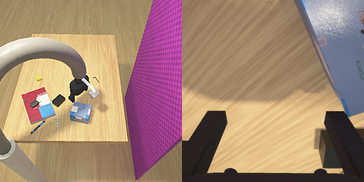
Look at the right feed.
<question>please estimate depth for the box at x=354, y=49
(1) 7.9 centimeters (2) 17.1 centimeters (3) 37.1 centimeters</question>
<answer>(1)</answer>
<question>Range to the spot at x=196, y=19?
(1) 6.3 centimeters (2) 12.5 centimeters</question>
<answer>(2)</answer>
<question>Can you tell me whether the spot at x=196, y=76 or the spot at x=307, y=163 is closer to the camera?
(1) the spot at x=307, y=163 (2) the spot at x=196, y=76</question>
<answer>(2)</answer>
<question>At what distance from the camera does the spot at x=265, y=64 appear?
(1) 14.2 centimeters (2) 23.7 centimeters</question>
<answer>(1)</answer>
